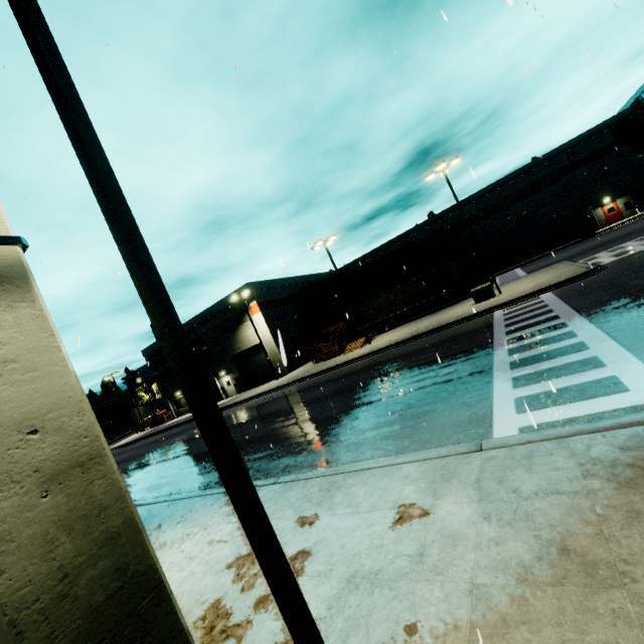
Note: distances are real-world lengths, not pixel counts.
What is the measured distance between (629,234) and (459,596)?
32.5 metres

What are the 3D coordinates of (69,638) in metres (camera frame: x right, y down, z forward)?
(-1.80, 2.26, 2.30)

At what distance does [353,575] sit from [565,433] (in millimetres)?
3745

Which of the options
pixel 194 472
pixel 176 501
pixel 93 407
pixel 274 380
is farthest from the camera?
pixel 93 407

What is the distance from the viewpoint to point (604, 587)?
2.77 m

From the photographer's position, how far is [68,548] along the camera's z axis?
8.09 ft

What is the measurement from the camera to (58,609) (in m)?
2.31

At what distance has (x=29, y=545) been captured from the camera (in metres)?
2.31

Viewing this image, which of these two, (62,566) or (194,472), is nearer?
(62,566)

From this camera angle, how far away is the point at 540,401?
6727mm

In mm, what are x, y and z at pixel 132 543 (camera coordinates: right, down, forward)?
(-1643, 1922, 2789)

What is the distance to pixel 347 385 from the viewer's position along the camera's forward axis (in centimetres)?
1681

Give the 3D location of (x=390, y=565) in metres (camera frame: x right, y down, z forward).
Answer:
(0.86, 3.02, 4.00)

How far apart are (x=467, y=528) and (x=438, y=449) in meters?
2.14

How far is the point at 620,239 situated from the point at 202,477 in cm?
3209

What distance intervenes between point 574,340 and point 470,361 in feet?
10.3

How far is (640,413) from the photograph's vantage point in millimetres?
4629

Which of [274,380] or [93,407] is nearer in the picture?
[274,380]

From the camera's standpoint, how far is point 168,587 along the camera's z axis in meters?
2.90

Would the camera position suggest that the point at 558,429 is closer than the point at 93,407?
Yes

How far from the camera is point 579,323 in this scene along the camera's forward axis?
34.0 feet

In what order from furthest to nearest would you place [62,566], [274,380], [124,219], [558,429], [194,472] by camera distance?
[274,380], [194,472], [558,429], [124,219], [62,566]

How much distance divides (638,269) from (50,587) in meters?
19.6
